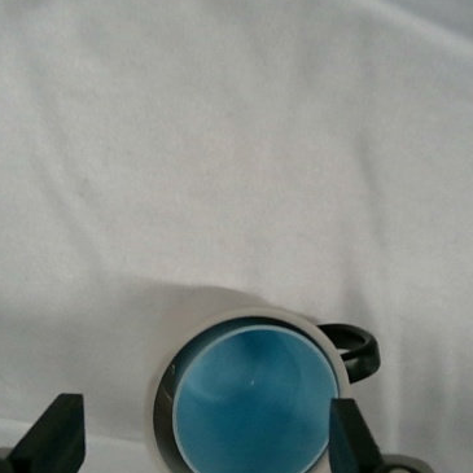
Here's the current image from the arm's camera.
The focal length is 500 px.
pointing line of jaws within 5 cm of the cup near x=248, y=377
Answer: Yes.
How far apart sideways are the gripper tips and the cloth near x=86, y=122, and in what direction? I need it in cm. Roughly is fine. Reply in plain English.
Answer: Should be 7 cm to the left.
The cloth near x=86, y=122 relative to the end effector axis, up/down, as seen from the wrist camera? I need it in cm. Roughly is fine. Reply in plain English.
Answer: It's 11 cm up.
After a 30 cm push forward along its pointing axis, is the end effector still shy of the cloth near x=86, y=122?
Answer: No.
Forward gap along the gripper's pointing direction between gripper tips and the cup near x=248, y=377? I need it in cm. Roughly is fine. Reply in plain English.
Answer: Roughly 10 cm ahead of the tips.
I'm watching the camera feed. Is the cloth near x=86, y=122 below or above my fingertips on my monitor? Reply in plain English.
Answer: In the photo, the cloth near x=86, y=122 is above the fingertips.
